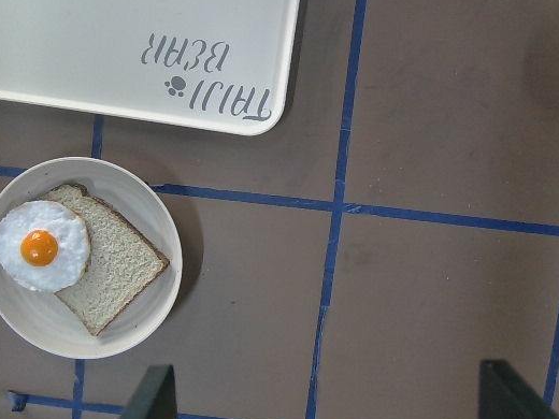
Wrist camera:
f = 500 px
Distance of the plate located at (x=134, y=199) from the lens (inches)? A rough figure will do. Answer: 20in.
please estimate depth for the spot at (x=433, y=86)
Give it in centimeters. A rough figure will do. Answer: 47cm.
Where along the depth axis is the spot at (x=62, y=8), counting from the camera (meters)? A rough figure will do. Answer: 0.48m.
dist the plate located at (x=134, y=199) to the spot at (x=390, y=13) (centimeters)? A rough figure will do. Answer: 31cm.
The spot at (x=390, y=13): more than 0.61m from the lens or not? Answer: No.
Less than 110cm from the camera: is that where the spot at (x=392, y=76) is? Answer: Yes.
